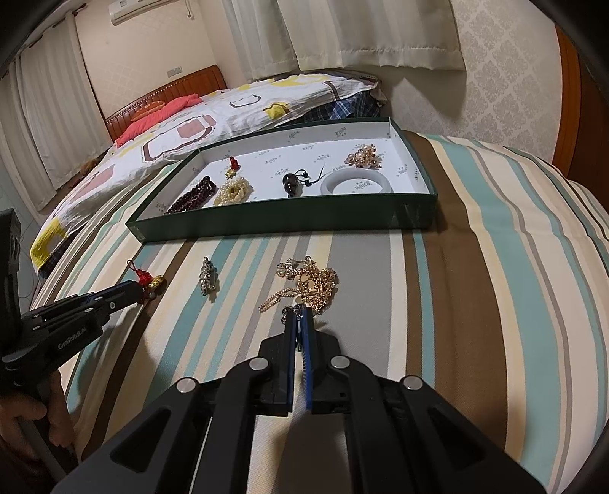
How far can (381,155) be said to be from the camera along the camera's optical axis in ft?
0.848

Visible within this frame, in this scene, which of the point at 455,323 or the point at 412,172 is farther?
the point at 412,172

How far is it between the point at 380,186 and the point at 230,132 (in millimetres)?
576

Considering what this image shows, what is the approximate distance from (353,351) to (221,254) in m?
0.136

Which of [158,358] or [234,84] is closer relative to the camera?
[158,358]

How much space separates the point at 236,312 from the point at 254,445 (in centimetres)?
8.9

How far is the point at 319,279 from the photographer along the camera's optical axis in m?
0.147

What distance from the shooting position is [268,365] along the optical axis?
77 millimetres

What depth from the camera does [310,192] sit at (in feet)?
0.755

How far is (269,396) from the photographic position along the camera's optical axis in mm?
67

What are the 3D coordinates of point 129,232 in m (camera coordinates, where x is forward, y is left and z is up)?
(0.282, 0.252, 0.042)

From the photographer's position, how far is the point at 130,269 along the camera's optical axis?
21.9cm

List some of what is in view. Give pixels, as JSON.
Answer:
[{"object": "air conditioner", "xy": [126, 5]}]

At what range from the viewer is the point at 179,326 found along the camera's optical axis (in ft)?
0.506

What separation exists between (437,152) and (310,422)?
1.030 ft

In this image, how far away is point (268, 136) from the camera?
325 millimetres

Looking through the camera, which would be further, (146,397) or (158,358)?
(158,358)

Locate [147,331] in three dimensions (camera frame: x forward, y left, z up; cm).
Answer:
(15.6, 12.2, -5.8)
